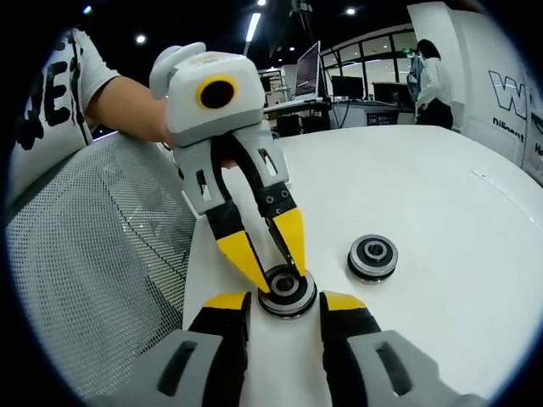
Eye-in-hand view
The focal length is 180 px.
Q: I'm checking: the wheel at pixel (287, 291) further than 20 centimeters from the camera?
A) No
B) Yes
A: A
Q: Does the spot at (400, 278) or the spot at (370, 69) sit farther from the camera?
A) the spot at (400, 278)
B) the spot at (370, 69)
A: B
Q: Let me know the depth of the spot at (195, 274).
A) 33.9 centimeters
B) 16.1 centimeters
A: B
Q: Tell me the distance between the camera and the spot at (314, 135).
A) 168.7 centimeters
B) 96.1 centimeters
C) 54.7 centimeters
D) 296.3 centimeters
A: C
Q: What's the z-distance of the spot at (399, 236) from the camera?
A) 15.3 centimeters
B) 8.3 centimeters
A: A
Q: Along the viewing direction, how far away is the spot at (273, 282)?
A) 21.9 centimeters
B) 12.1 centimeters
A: B
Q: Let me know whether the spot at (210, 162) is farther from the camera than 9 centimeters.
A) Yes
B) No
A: A
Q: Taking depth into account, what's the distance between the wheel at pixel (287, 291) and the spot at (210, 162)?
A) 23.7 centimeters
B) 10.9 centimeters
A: B
